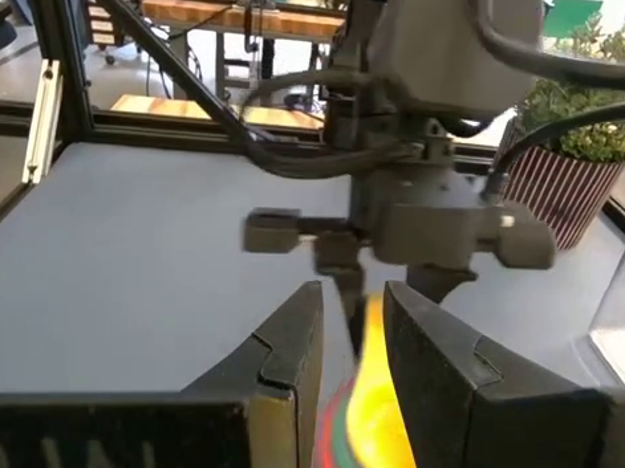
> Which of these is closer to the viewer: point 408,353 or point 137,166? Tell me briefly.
Point 408,353, it seems.
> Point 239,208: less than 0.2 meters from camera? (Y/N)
N.
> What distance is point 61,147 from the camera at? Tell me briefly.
Roughly 0.554 meters.
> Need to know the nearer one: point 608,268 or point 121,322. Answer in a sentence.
Point 121,322 is nearer the lens.
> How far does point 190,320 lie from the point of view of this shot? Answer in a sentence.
It's roughly 0.352 meters from the lens.
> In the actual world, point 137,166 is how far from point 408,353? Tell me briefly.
0.516 meters
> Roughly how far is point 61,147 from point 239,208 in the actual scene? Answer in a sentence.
I get 0.258 meters.
